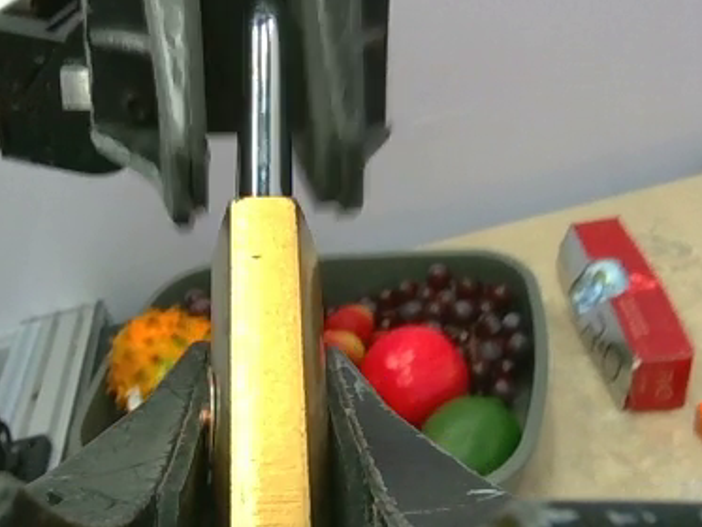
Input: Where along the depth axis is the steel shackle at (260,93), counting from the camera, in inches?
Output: Roughly 4.3 inches.
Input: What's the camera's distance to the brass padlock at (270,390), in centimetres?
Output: It's about 8.5 centimetres away.
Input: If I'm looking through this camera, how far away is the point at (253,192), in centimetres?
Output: Around 10.7 centimetres.
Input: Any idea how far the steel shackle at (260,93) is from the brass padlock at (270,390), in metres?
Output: approx 0.046 metres
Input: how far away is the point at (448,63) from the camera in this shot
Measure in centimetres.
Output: It's roughly 70.1 centimetres from the lens.
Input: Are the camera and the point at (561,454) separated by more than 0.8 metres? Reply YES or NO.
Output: NO
